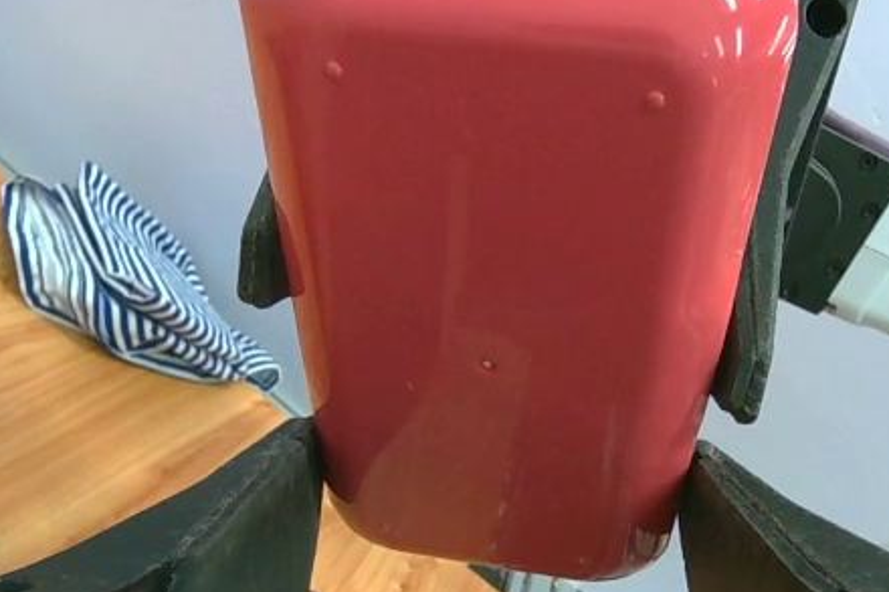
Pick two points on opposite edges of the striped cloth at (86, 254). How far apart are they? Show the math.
True size ≈ 22.4 cm
Endpoints: (12, 180), (212, 380)
Apparent size = √((212 - 12)² + (380 - 180)²) = 283 px
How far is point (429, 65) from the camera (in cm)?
8.8
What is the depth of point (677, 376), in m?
0.112
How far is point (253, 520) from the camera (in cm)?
10.0
